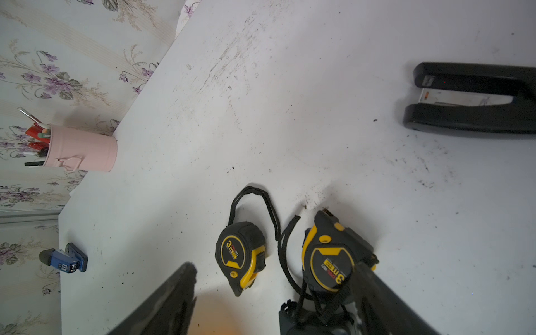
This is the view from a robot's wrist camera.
the black stapler approach depth from the jaw tips (cm) = 8.4
shift to point the fingers at the black stapler (cm) = right 15.5, up 6.8
